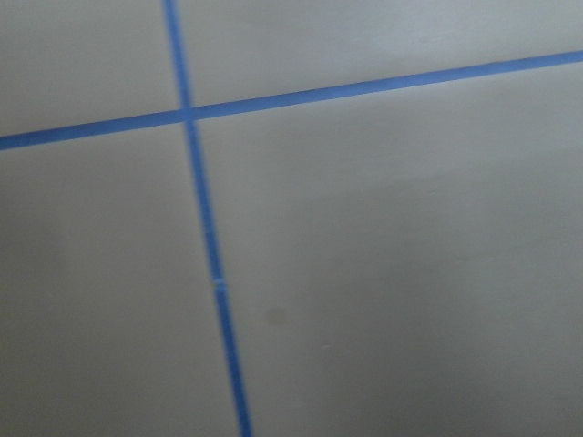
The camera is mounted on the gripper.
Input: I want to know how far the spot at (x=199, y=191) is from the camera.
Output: 13.0 in
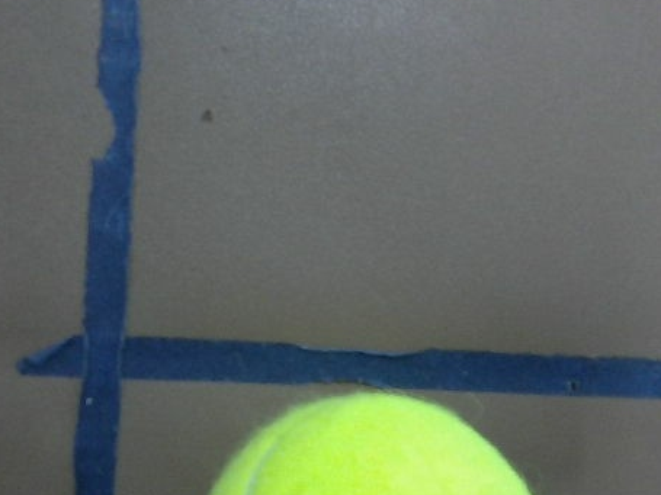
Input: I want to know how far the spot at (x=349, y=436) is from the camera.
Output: 5.2 in
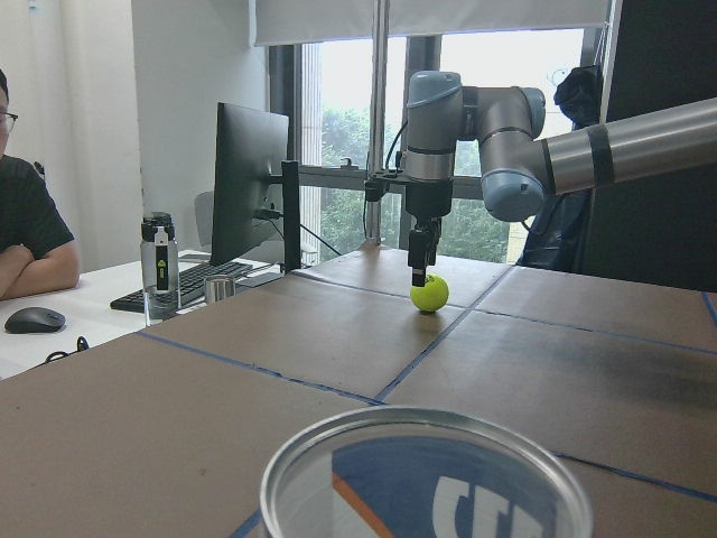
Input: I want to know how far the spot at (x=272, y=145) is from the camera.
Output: 49.6 in
